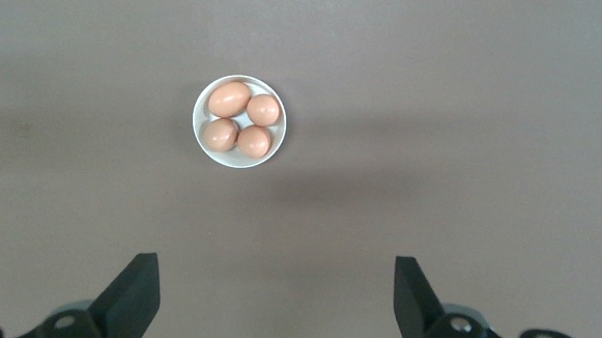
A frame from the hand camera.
<question>How wide does the egg at column 229, row 99 measure in cm?</question>
<answer>5.5 cm.</answer>
<question>The bowl: how wide in cm?</question>
<answer>12.0 cm.</answer>
